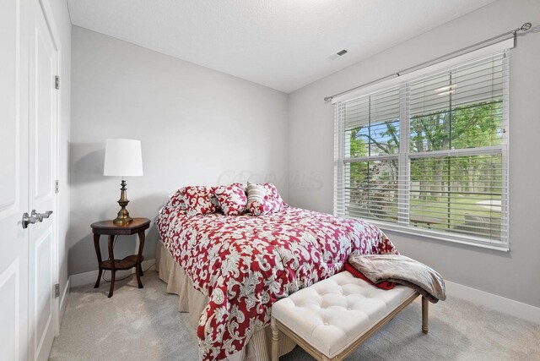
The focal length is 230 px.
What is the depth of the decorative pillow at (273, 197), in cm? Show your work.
Endpoints: (266, 182), (280, 210)
Physical span ≈ 38.4 cm
Apparent span = sqrt((280 - 266)^2 + (210 - 182)^2) = 31 px
Depth = focal length * physical span / apparent span = 230 * 38.4 / 31 = 284.9 cm
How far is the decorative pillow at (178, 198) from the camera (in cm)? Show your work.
Endpoints: (182, 187), (182, 209)
Physical span ≈ 24.7 cm
Apparent span = 209 - 187 = 22 px
Depth = focal length * physical span / apparent span = 230 * 24.7 / 22 = 258.2 cm
